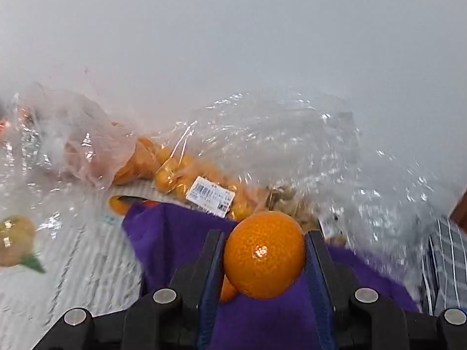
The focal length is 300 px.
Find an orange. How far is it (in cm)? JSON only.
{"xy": [264, 255], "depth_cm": 10.6}
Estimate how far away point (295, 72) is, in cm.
46.4
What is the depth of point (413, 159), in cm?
58.7
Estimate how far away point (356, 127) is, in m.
0.496
